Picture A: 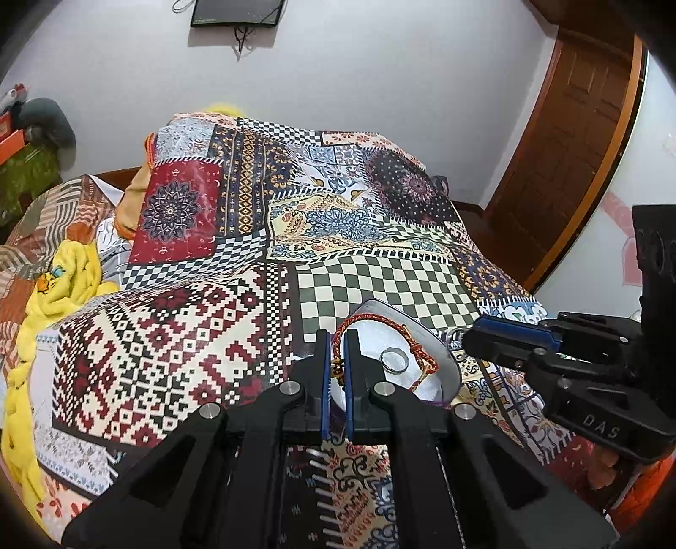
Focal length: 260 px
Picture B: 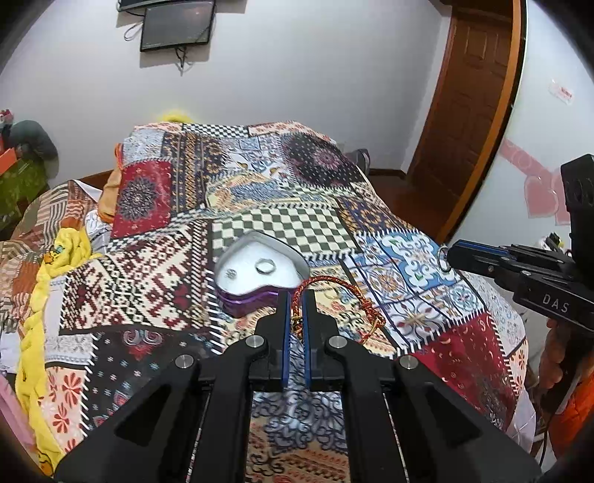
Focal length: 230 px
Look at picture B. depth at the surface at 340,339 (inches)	3.1
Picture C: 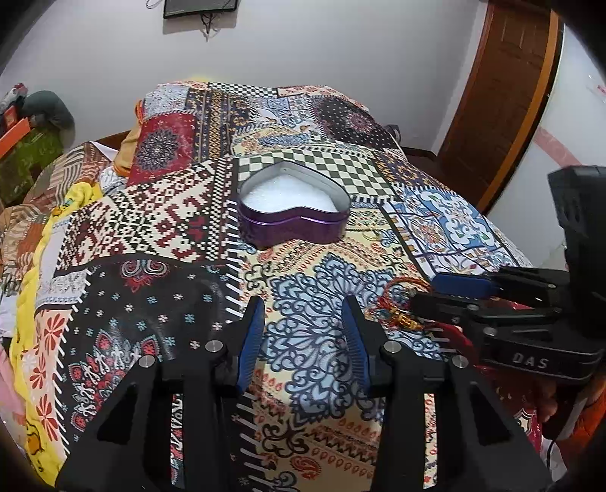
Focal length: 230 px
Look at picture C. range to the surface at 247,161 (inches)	10.8
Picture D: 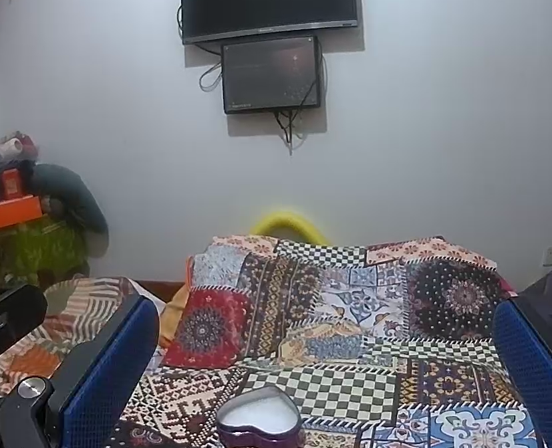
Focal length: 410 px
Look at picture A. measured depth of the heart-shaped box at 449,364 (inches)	6.7
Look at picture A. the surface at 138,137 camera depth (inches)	35.1
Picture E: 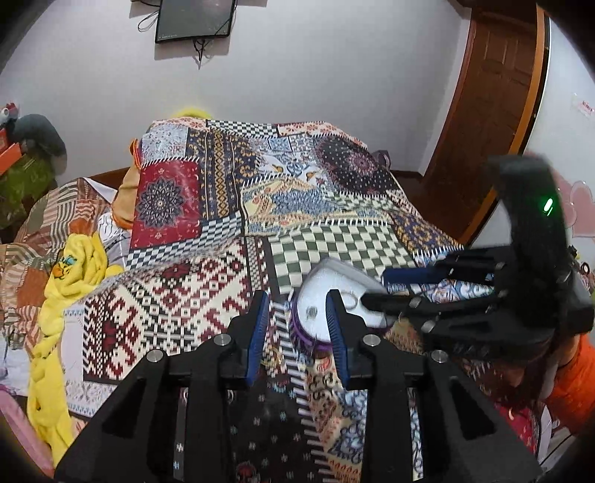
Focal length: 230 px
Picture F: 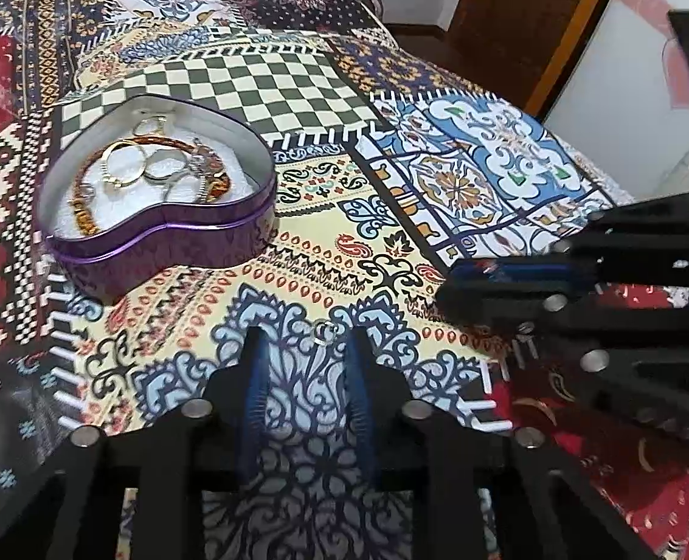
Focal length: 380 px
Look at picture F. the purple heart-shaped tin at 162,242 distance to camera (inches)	5.0
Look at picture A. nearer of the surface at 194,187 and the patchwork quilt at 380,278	patchwork quilt at 380,278
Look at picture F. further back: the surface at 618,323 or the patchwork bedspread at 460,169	patchwork bedspread at 460,169
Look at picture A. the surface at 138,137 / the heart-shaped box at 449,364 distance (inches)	59.9
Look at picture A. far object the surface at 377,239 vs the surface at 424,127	surface at 424,127
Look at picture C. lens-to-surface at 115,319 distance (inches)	4.5
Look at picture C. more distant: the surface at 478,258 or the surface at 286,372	surface at 478,258
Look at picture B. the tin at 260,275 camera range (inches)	9.4
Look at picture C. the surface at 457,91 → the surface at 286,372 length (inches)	93.1
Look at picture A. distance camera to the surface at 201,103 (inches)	36.5
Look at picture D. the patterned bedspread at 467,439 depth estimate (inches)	15.6
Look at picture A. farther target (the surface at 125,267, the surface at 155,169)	surface at 155,169
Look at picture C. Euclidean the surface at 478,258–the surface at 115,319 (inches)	14.2
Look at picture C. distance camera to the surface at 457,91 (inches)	54.9
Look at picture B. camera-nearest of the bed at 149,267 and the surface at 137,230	bed at 149,267
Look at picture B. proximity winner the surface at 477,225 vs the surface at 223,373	surface at 223,373
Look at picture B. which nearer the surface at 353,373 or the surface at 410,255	surface at 353,373
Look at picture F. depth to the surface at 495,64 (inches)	63.9
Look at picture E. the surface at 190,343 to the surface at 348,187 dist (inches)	21.9
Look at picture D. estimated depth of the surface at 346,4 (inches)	55.6
